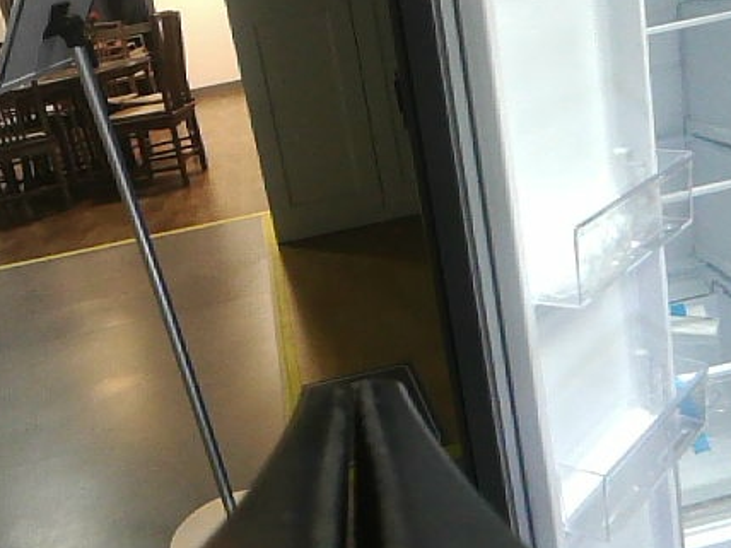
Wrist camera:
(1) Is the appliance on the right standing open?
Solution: Yes, its door is open and the inside can be seen.
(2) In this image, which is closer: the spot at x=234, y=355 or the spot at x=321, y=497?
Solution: the spot at x=321, y=497
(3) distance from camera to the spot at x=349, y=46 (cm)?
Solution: approx. 339 centimeters
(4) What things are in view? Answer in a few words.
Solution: Open fridge, wooden chairs, table, pole stand, cabinet or door panels, gripper.
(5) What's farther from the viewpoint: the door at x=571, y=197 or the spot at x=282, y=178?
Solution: the spot at x=282, y=178
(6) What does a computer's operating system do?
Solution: It manages the computer's hardware and lets other programs run on it.
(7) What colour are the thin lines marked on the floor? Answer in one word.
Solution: Yellow
